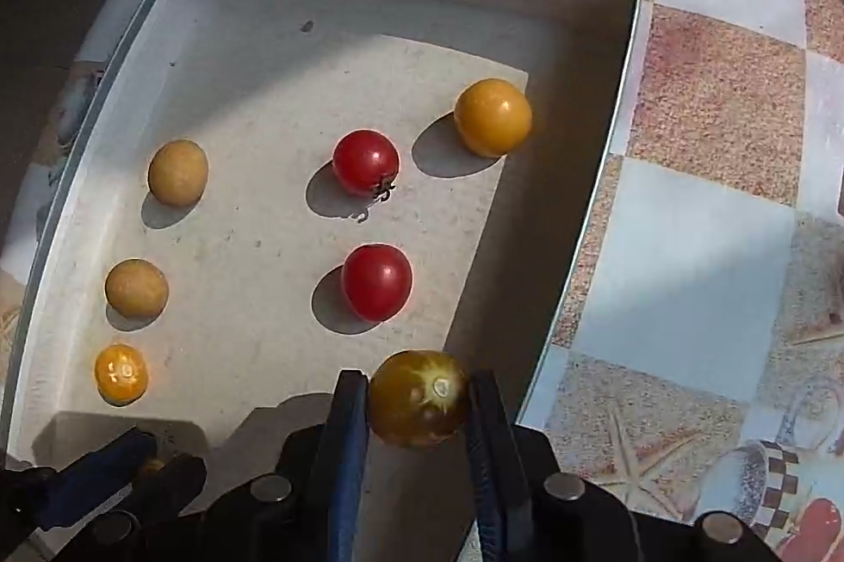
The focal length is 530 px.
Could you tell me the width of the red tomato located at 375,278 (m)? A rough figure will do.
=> 0.02 meters
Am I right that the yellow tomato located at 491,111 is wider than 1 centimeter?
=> Yes
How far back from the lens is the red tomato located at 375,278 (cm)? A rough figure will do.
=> 16 centimeters
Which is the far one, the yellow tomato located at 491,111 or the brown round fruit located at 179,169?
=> The brown round fruit
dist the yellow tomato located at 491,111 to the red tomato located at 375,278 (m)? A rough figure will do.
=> 0.06 meters
